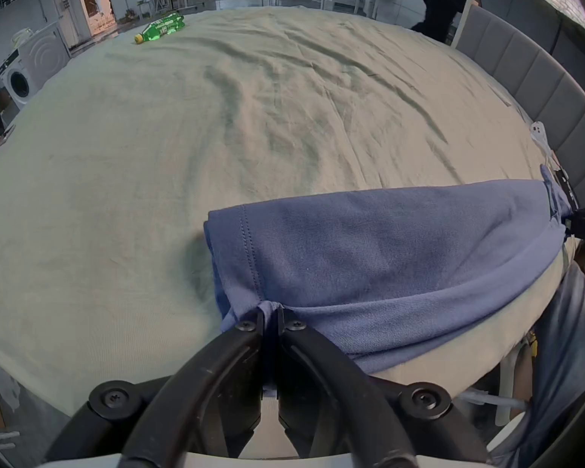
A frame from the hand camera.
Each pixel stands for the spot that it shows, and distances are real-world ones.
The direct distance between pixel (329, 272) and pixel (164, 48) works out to 50 cm.
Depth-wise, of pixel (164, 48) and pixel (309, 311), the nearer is pixel (309, 311).
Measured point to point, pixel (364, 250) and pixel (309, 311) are 5 cm apart.
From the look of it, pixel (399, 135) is 20 cm from the camera.
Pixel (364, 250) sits 13 cm from the camera.
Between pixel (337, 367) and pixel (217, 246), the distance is 9 cm.
